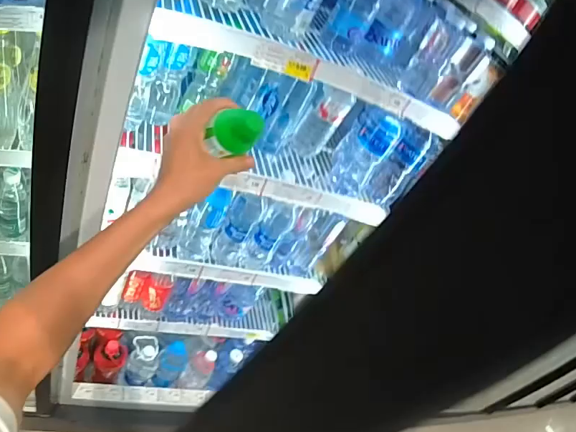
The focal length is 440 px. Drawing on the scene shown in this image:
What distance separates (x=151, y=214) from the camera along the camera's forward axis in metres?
0.440

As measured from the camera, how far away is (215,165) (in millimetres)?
488

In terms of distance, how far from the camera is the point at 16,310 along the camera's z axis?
1.089ft

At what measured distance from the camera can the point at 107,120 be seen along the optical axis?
469mm

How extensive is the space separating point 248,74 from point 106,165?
39.8cm

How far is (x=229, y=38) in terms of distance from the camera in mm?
584

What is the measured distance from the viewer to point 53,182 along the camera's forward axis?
0.455 metres

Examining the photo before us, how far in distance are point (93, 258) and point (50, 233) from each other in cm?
16.4

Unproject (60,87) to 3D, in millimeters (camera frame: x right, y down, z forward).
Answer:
(-203, -132, 367)

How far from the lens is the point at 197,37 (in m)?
0.564

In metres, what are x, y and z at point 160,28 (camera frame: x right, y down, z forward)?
(-0.153, -0.262, 0.547)

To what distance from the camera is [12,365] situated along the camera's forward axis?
1.021ft

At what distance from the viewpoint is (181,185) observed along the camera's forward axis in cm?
46.0

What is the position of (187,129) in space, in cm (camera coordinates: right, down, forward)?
(-10.8, -9.8, 48.0)
